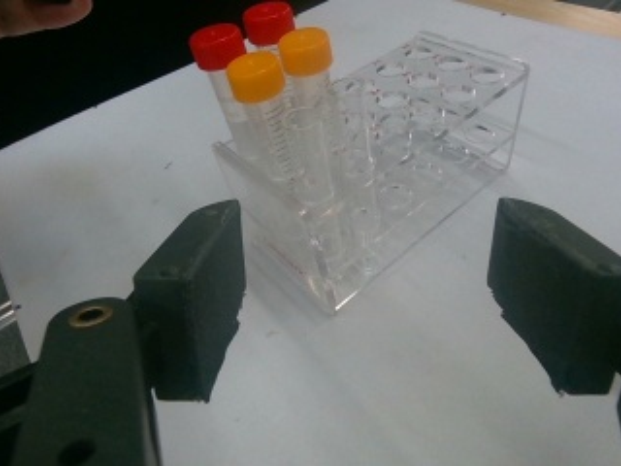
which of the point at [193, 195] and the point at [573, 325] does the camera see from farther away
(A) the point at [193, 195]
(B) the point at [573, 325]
(A) the point at [193, 195]
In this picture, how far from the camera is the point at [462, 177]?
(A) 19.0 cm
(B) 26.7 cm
(B) 26.7 cm
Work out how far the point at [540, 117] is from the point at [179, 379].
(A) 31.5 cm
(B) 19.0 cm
(A) 31.5 cm
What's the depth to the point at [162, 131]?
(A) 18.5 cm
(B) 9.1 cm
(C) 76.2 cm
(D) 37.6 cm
(D) 37.6 cm
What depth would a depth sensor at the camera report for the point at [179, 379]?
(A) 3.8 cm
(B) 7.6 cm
(B) 7.6 cm
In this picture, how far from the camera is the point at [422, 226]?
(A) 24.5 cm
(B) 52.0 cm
(A) 24.5 cm
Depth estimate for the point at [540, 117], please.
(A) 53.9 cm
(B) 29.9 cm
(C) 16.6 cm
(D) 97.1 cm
(B) 29.9 cm
